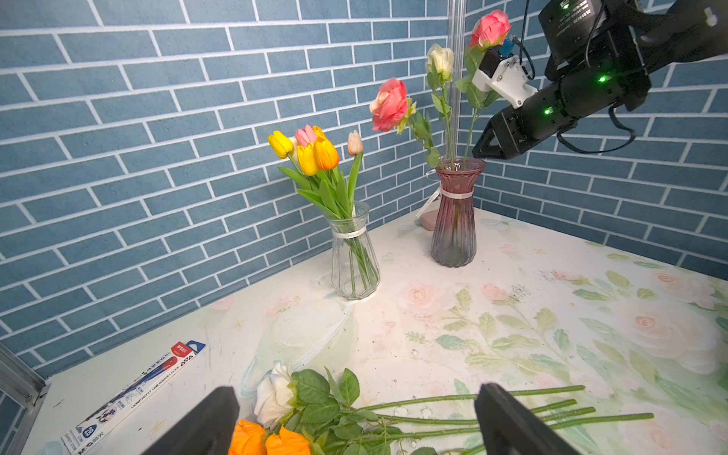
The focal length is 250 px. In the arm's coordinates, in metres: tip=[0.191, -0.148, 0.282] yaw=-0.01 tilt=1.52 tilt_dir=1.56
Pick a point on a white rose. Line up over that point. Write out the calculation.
White rose: pixel (274, 391)
Spot straight below the gripper: below the picture
Error right in the picture ≈ -0.127 m
Error up in the picture ≈ 0.139 m
Picture right, in the arm's axes = (cos(yaw), sin(yaw)) = (cos(-0.01), sin(-0.01)) = (1.000, -0.010)
Picture up, in the arm's axes = (-sin(yaw), cos(yaw)) = (0.010, 1.000)
Move = error right × picture right + error up × picture up = -0.127 × (1.000, -0.010) + 0.139 × (0.010, 1.000) = (-0.126, 0.140) m
Goal = tip + move = (0.191, -0.148) + (-0.126, 0.140) = (0.065, -0.008) m
Length of the move = √((-0.126)² + 0.140²) = 0.188 m
Already lined up (within 0.02 m)? 0.188 ≥ 0.02, so no
